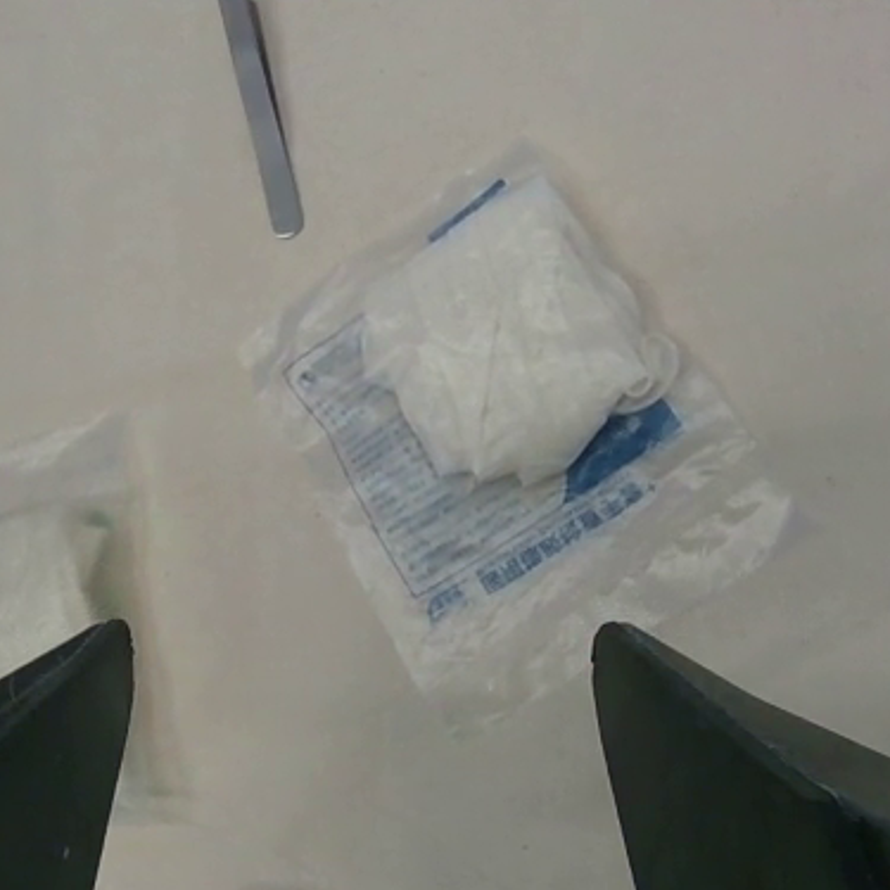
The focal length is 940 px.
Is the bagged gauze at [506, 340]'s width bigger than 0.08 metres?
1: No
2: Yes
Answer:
1
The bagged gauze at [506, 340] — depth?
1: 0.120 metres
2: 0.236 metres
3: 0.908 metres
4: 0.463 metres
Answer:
2
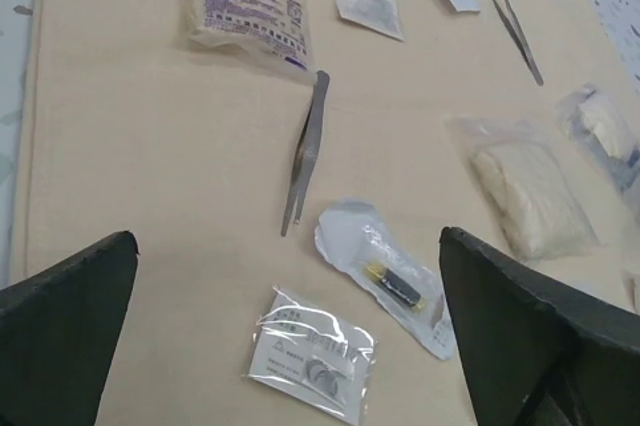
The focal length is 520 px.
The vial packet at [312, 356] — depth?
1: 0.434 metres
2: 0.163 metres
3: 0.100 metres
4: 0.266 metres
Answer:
4
